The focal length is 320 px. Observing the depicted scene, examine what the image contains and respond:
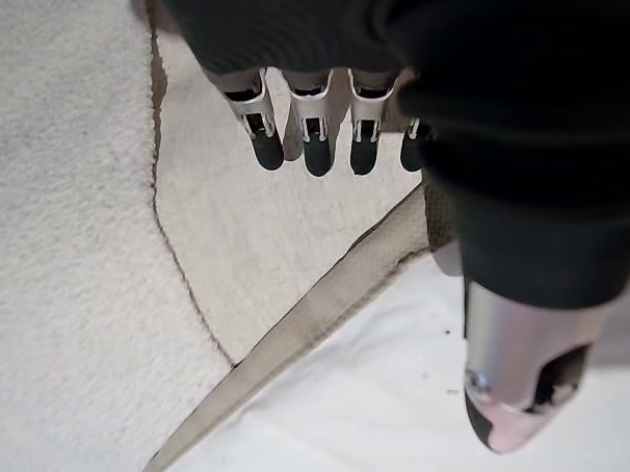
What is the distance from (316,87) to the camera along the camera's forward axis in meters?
0.13

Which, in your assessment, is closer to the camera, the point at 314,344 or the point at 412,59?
the point at 412,59

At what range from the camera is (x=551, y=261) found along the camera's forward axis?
5.9cm

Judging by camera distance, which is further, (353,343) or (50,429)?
(50,429)

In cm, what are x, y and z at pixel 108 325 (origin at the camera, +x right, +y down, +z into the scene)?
(-15.7, 6.9, 24.8)

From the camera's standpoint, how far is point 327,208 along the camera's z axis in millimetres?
211

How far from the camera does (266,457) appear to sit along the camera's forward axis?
9.91 inches

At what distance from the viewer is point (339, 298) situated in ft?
0.69

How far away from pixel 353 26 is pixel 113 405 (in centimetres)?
34.8

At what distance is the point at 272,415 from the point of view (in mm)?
239

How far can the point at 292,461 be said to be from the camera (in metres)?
0.25

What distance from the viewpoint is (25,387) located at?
27.7cm

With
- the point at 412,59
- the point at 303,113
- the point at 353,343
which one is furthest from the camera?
the point at 353,343

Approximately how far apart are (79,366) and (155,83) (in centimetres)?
23.3

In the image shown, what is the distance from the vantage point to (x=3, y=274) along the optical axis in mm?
240

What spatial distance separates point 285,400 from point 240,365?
4.9 centimetres

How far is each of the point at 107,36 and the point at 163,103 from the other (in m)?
0.09

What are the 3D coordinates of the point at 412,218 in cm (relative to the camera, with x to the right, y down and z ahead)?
(5.6, -1.0, 18.7)

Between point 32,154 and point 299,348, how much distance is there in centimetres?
24.1

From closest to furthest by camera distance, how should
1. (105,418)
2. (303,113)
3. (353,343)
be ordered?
(303,113) → (353,343) → (105,418)

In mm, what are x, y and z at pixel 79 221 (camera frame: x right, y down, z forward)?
(-162, -9, 228)

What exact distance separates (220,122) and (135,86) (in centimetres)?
8.6

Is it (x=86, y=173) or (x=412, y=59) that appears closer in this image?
(x=412, y=59)
